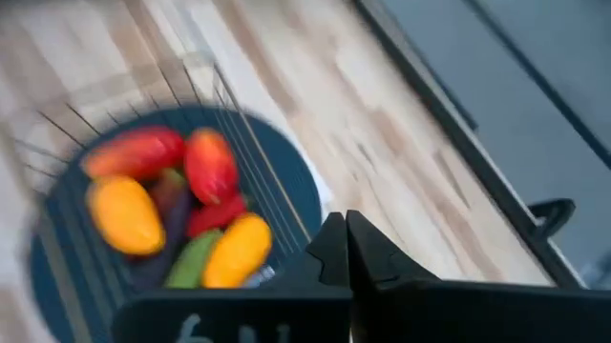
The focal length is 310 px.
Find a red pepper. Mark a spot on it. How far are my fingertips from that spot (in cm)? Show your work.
Where the fingertips would meet: at (340, 226), depth ≈ 10.9 cm
Red pepper: at (215, 215), depth ≈ 38.8 cm
Ahead = object depth - fingertip depth = 38.8 - 10.9 = 27.9 cm
Right of the fingertips ≈ -13.0 cm
Down from the fingertips ≈ 3.5 cm
Straight-line distance = sqrt(ahead^2 + right^2 + down^2) = sqrt(27.9^2 + (-13.0)^2 + 3.5^2) = 31.0 cm
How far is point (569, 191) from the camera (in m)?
1.548
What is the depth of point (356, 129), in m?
0.492
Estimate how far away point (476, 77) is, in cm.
164.4
